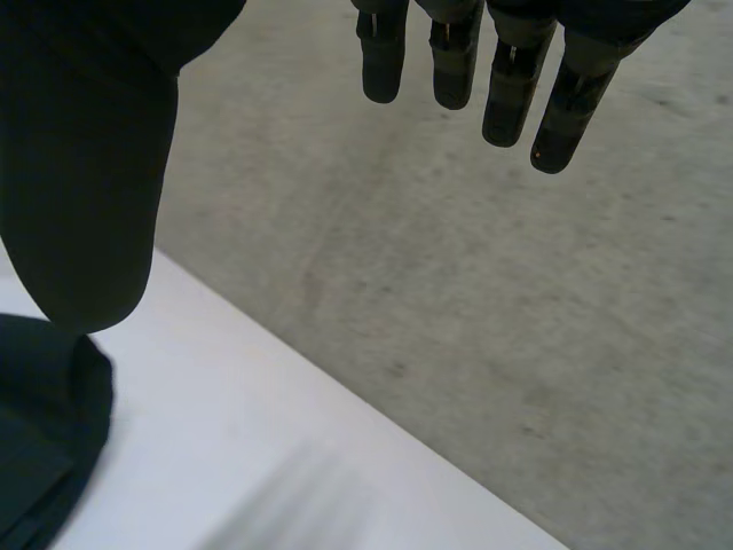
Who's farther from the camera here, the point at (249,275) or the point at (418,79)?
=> the point at (249,275)
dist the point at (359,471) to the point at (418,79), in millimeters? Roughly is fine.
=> around 536mm
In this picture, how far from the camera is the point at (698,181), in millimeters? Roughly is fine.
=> around 557mm
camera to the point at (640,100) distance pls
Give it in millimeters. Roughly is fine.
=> around 570mm
